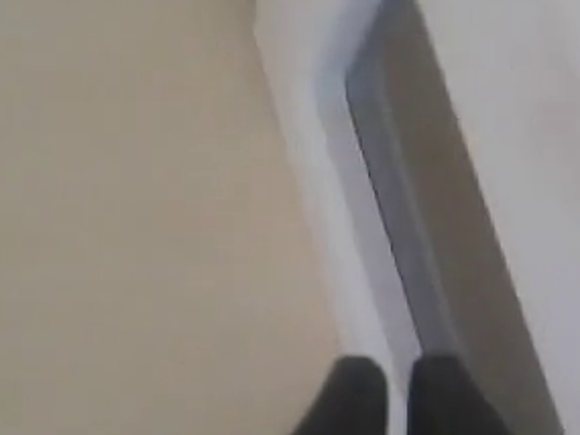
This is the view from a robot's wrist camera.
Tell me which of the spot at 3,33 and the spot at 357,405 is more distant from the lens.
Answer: The spot at 3,33 is the more distant one.
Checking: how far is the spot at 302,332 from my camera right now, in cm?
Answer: Somewhere near 38.5 cm.
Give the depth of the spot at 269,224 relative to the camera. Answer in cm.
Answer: Somewhere near 39.5 cm.
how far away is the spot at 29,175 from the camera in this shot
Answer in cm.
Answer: Approximately 38.9 cm.
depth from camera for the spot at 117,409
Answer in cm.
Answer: Around 37.1 cm.
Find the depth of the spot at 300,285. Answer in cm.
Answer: Its depth is about 39.0 cm.
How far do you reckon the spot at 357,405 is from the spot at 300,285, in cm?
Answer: The distance is about 28.4 cm.
